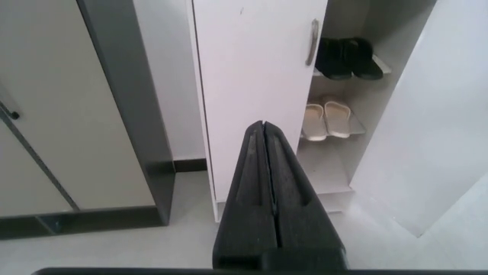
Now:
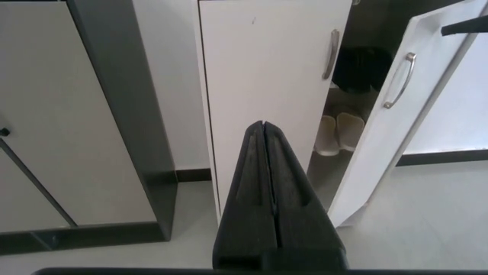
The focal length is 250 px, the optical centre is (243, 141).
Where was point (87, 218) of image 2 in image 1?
[90, 202]
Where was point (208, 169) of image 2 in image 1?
[204, 160]
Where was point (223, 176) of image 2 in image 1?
[217, 160]
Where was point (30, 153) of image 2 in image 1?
[37, 137]
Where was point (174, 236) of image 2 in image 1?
[173, 221]
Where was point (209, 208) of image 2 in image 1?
[205, 195]
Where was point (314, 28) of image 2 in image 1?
[296, 19]
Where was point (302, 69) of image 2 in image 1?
[286, 56]
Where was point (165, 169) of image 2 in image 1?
[164, 160]
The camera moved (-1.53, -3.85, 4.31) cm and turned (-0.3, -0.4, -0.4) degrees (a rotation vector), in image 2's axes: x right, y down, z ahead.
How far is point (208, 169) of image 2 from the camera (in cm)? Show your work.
Match in image 1: (204, 160)
Lens distortion: small
Corrected for the turn = (204, 160) rotated by (0.3, 0.4, 0.4) degrees = (206, 158)
Parallax in y = 158 - 169 = -11 px
Pixels from centre = 158 - 141 = 17 px
Depth = (focal length · move down - pixels from centre · move ahead) / parallax = (250 · (-3.85) - 17 · 4.31) / (-11) = (-962.5 - 73.27) / (-11) = -1035.77 / (-11) = 94.2 cm
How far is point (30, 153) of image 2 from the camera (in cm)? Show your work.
Match in image 1: (37, 137)
Lens distortion: small
Corrected for the turn = (37, 137) rotated by (0.3, 0.4, 0.4) degrees = (40, 134)
Parallax in y = 134 - 153 = -19 px
Pixels from centre = 134 - 141 = -7 px
Depth = (focal length · move down - pixels from centre · move ahead) / parallax = (250 · (-3.85) - (-7) · 4.31) / (-19) = (-962.5 - (-30.17)) / (-19) = -932.33 / (-19) = 49.1 cm
